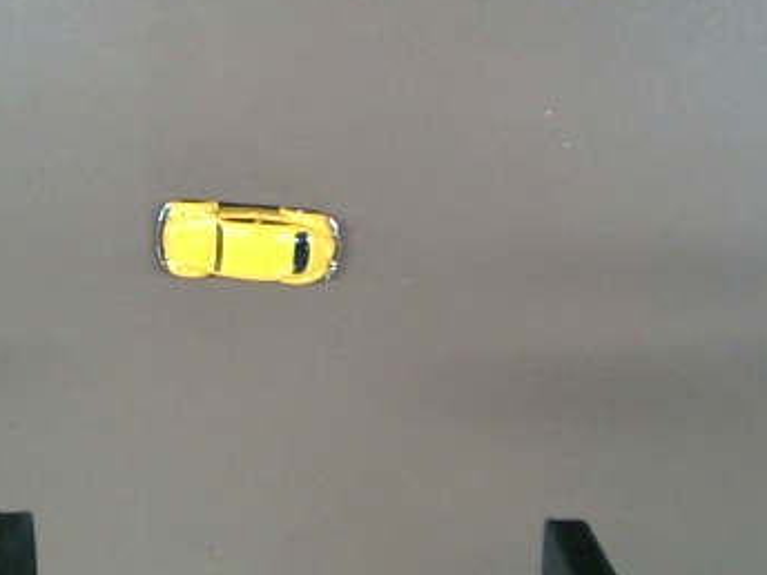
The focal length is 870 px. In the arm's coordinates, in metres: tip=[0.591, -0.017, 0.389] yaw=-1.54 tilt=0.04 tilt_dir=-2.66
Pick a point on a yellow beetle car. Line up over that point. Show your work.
Yellow beetle car: pixel (282, 244)
Where the gripper would land: (318, 231)
Offset right in the image ≈ -0.022 m
Offset up in the image ≈ -0.005 m
Image right, in the arm's axes = (cos(yaw), sin(yaw)) = (cos(-1.54), sin(-1.54)) = (0.031, -1.000)
Image up, in the arm's axes = (-sin(yaw), cos(yaw)) = (1.000, 0.031)
Move = offset right * image right + offset up * image up = -0.022 * (0.031, -1.000) + (-0.005) * (1.000, 0.031) = (-0.006, 0.022) m
New position = tip + move = (0.591, -0.017) + (-0.006, 0.022) = (0.585, 0.005) m
Length of the move = sqrt((-0.006)^2 + 0.022^2) = 0.023 m
Already lined up (within 0.02 m)? 0.023 >= 0.02, so no
